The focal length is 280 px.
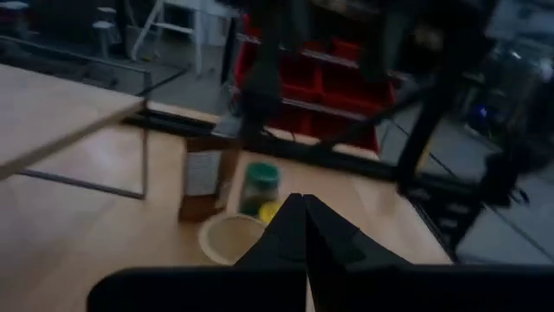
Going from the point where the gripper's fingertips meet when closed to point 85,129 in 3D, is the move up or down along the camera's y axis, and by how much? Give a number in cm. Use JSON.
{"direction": "up", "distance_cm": 4.5}

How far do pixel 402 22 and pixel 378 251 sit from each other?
0.541 feet

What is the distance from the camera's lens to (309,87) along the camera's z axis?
1889 millimetres

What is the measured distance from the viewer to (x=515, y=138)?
0.615 meters

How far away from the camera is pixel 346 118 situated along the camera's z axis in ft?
6.540

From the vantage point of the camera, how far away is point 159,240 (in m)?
0.338

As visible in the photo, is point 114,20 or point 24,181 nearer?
point 24,181

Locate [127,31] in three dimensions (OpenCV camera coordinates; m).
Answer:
(-2.400, -2.014, 4.408)

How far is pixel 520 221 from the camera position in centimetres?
256.1

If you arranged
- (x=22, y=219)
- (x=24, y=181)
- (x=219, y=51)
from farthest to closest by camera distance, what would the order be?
(x=219, y=51), (x=24, y=181), (x=22, y=219)

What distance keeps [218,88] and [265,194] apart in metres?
3.914

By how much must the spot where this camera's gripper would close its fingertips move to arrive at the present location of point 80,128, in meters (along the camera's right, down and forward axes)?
(-0.182, -0.045, 0.132)

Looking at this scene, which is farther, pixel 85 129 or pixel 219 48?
pixel 219 48

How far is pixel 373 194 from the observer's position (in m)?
0.578

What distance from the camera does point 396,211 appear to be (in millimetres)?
533

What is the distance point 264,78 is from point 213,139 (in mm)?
269

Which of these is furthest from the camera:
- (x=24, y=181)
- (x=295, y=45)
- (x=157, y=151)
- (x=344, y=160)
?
(x=344, y=160)

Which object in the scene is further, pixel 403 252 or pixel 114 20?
pixel 114 20

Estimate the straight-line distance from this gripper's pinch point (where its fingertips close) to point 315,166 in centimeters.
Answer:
52.5

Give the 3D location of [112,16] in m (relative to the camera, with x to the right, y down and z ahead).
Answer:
(-1.700, -1.460, 2.842)

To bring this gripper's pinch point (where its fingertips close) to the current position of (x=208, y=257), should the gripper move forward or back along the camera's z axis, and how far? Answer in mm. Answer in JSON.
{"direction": "forward", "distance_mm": 85}

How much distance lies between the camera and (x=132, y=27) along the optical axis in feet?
14.590

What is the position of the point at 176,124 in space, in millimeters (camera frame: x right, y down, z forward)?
(-229, -76, 624)

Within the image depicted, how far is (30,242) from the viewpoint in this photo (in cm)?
29.4

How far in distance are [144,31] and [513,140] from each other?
514.0 centimetres

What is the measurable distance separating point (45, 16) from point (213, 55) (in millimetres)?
2754

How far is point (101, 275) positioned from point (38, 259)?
0.064m
